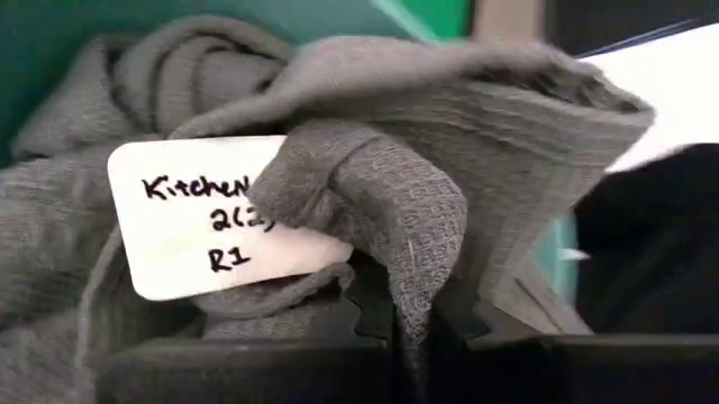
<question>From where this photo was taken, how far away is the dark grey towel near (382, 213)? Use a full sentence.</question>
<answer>In this image, the depth of the dark grey towel near (382, 213) is roughly 0.088 m.</answer>
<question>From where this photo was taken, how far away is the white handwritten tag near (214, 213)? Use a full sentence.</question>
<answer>In this image, the depth of the white handwritten tag near (214, 213) is roughly 0.092 m.</answer>
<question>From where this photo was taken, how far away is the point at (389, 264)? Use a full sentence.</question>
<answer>In this image, the depth of the point at (389, 264) is roughly 0.086 m.</answer>
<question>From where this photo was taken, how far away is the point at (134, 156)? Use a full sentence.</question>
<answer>In this image, the depth of the point at (134, 156) is roughly 0.085 m.</answer>
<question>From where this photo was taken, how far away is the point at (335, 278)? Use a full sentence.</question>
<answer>In this image, the depth of the point at (335, 278) is roughly 0.103 m.</answer>
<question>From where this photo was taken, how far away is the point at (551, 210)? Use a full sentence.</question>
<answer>In this image, the depth of the point at (551, 210) is roughly 0.110 m.</answer>
